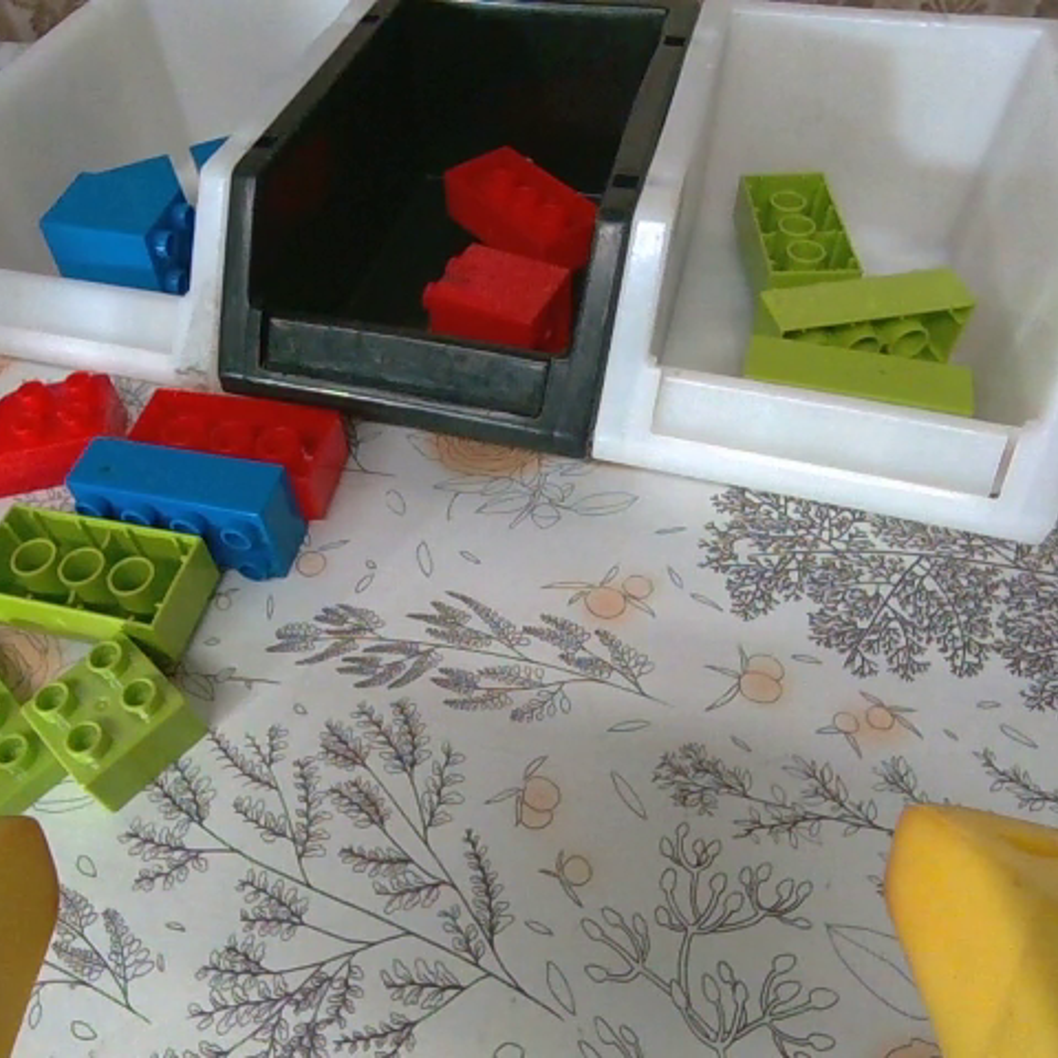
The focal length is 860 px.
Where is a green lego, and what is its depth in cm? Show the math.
Location: (113, 717)
Opposite edges: (71, 669), (160, 773)
Span in pixels = √((160 − 71)² + (773 − 669)²) = 137 px
Real span ≈ 3.6 cm
Distance = focal length × real span / span in pixels = 860 × 3.6 / 137 = 22.6 cm
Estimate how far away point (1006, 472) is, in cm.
21.9
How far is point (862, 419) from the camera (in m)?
0.227
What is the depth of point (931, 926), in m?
0.087
